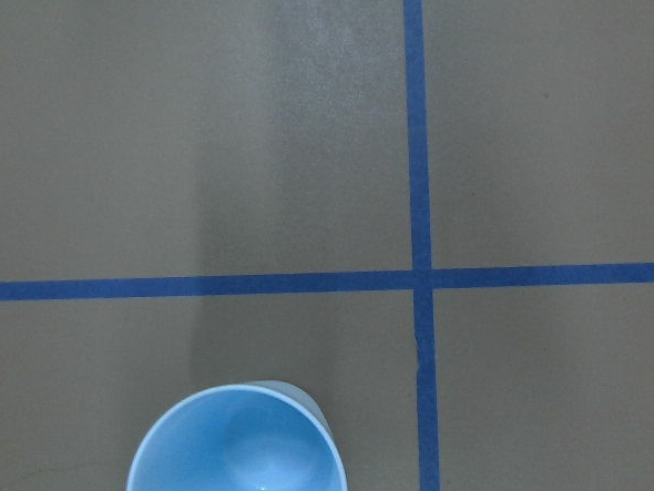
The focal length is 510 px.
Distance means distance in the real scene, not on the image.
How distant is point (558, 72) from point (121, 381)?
27.8cm

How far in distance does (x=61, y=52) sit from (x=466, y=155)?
22.6 cm

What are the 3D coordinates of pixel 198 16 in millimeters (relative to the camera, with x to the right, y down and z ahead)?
(-70, -125, 278)

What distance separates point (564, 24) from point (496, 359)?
0.18m

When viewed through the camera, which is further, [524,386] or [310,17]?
[310,17]

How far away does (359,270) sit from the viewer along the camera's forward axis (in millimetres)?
263

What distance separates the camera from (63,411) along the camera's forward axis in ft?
0.86

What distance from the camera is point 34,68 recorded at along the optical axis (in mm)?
280

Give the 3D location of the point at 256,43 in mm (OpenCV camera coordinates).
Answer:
(-38, -108, 275)

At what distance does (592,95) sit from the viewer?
265 millimetres

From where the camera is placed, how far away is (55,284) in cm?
26.9

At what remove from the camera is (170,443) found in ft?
0.65

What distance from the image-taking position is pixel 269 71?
27.4 cm

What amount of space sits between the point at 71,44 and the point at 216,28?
0.265 ft

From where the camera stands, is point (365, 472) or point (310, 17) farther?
point (310, 17)

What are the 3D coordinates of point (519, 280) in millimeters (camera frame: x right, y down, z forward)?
(97, 18, 259)

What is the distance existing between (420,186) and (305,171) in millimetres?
61

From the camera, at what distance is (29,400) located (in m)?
0.27

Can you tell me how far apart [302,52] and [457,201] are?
11.4 cm

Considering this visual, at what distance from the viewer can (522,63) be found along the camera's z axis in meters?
0.27
